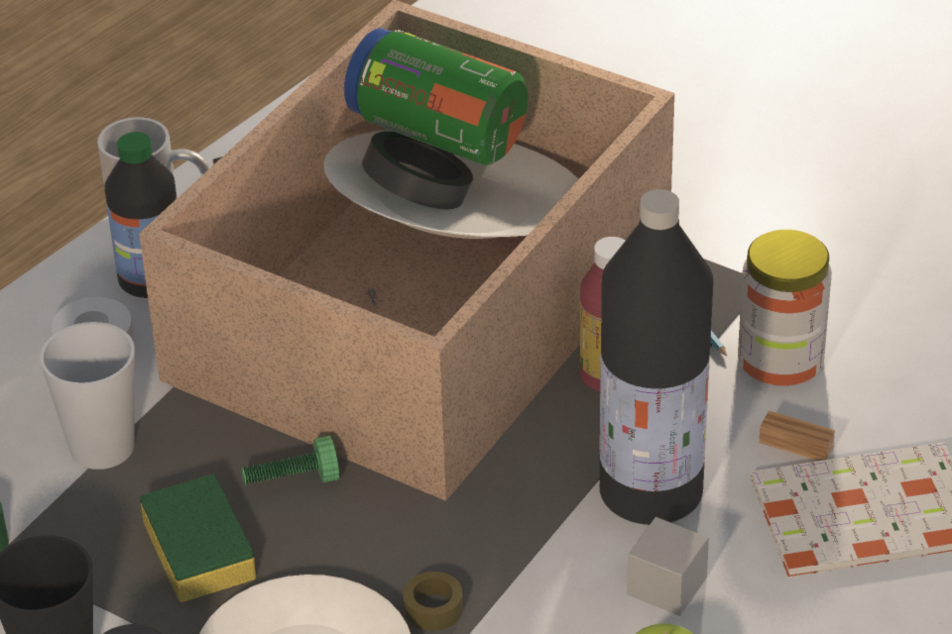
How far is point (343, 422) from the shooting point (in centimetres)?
224.6

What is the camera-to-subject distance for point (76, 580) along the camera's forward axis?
2080mm

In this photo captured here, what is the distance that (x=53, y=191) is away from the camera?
3.85 metres

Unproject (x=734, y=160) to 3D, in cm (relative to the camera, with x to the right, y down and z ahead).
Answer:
(25.2, -15.2, 257.9)

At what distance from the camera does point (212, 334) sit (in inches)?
89.45

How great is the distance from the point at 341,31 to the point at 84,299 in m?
1.79

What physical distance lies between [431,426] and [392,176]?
0.27 m

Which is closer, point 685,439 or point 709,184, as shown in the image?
point 685,439

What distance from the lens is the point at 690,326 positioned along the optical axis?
2072mm

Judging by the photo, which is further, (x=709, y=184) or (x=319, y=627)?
(x=709, y=184)

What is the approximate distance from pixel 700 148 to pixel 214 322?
581 mm

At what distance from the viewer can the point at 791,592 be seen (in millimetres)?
2150

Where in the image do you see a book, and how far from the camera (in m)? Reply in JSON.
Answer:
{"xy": [859, 508], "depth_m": 2.206}

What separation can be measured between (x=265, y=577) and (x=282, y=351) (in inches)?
7.67

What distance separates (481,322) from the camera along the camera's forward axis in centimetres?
217.5

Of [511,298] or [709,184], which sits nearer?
[511,298]

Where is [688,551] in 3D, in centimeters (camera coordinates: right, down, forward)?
(17.0, 18.8, 212.0)

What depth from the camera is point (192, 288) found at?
224.9 centimetres

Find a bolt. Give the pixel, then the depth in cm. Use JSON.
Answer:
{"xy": [298, 465], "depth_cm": 223.9}
